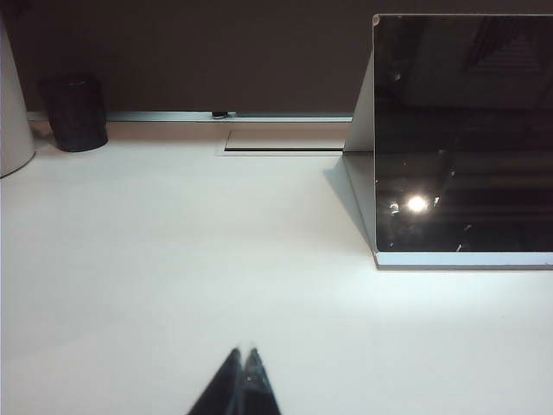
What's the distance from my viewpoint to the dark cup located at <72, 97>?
~53.5 cm
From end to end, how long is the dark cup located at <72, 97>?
~10.5 cm
